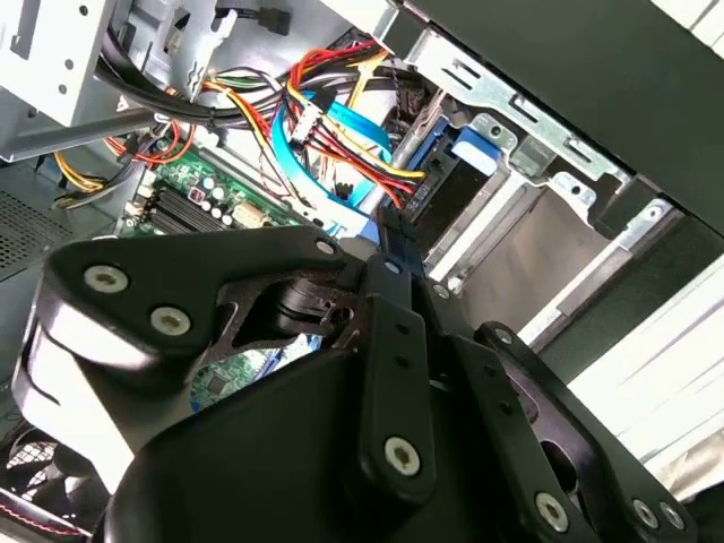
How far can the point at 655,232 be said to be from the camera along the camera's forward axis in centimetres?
15.1

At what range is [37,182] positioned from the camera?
35.7 cm

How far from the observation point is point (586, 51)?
0.422ft

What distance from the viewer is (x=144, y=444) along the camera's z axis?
0.065m

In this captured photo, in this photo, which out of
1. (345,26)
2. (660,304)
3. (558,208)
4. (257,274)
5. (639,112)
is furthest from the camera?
(345,26)

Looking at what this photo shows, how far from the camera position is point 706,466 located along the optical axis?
636mm

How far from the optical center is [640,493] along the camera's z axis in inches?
3.27

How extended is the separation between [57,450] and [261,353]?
166 millimetres

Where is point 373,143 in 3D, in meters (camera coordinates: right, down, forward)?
(0.006, -0.061, 0.218)

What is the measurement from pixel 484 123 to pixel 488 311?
15.8 cm

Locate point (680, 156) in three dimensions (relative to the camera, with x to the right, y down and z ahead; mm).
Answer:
(99, -35, 137)

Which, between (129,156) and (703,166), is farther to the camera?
(129,156)

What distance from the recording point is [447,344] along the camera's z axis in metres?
0.104

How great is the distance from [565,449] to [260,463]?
0.069 meters

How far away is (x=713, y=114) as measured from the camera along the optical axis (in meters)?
0.131

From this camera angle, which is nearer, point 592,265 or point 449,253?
point 592,265

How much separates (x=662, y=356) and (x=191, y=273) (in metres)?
0.400

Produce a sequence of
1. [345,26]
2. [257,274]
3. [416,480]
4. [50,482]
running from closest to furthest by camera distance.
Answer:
[416,480] → [257,274] → [345,26] → [50,482]

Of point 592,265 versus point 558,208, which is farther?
point 558,208

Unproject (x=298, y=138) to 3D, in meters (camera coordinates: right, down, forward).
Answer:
(-0.022, -0.047, 0.160)

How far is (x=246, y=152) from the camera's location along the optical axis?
0.334 meters

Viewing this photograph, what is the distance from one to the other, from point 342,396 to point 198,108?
0.798ft

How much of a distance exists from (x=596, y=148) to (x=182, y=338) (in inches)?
5.42
